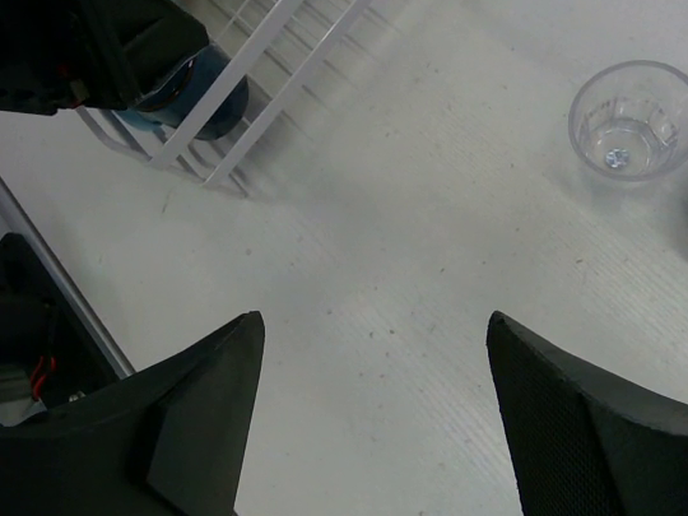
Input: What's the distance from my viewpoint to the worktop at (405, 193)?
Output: 36.0 centimeters.
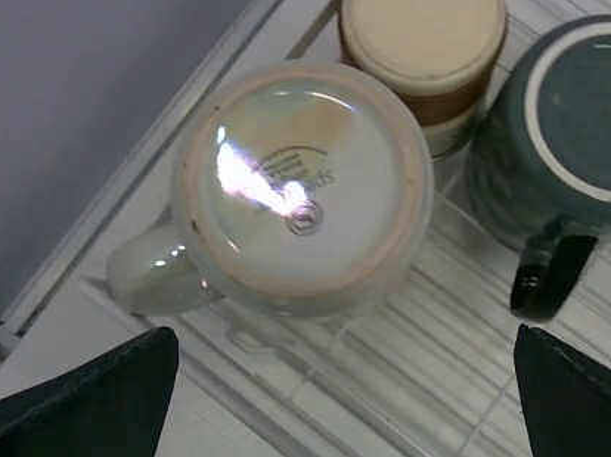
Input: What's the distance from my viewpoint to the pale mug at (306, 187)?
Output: 18.9 centimeters.
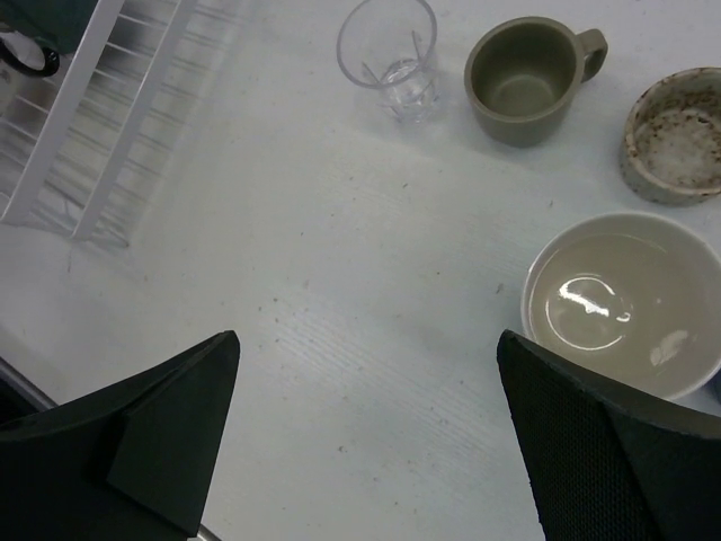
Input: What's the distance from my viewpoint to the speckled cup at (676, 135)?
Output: 26.5 centimeters.
